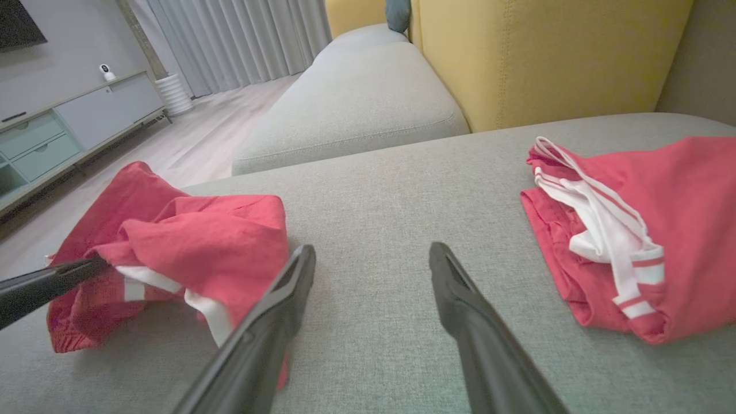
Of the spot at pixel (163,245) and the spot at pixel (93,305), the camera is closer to the spot at pixel (163,245).
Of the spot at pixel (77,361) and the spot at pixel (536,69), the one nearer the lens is the spot at pixel (77,361).
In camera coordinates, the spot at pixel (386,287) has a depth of 22.0 cm.
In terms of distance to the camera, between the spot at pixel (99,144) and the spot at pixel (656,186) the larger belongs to the spot at pixel (99,144).
